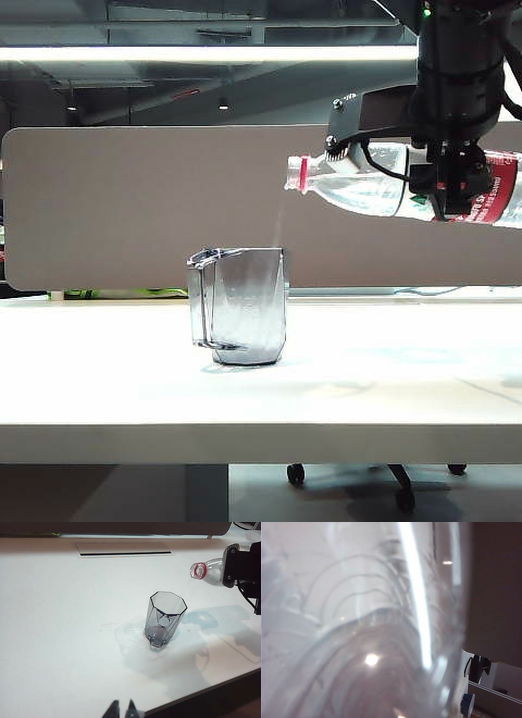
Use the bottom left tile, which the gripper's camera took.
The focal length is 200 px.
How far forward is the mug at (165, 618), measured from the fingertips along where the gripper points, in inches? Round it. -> Roughly 12 inches ahead of the tips.
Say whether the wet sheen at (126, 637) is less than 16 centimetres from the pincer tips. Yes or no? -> no
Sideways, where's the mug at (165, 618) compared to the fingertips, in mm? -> About 52 millimetres right, I think.
